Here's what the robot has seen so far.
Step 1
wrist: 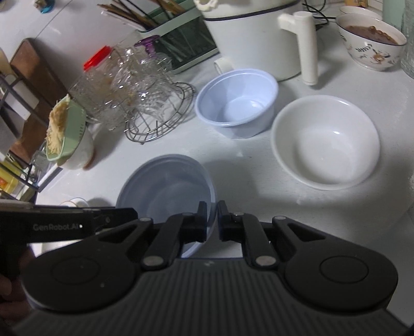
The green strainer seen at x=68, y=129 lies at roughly 30 cm from the camera.
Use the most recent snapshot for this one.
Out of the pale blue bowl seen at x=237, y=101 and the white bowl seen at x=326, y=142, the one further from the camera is the pale blue bowl.
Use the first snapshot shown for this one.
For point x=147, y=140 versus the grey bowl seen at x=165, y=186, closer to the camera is the grey bowl seen at x=165, y=186.
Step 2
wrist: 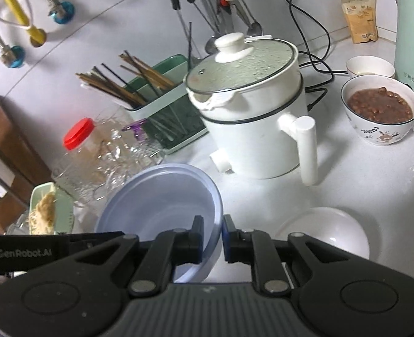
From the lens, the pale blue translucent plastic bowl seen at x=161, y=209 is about 19 cm away.
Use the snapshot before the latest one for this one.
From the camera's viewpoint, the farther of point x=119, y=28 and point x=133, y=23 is point x=119, y=28.
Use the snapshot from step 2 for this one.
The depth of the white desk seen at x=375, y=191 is 27 cm.
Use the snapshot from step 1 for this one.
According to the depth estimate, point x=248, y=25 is 21 cm from the camera.
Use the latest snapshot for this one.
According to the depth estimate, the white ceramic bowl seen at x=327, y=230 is 25 cm from the camera.
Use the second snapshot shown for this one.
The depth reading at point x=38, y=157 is 46 cm.
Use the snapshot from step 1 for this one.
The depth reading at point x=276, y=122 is 20 cm.
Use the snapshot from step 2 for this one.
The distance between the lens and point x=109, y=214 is 18 cm.
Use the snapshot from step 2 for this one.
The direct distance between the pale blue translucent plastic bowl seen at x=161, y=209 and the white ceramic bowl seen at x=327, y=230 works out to 21 cm.
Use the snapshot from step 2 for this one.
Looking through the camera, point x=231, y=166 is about 39 cm away.
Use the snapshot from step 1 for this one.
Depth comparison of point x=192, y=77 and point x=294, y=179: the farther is point x=192, y=77.
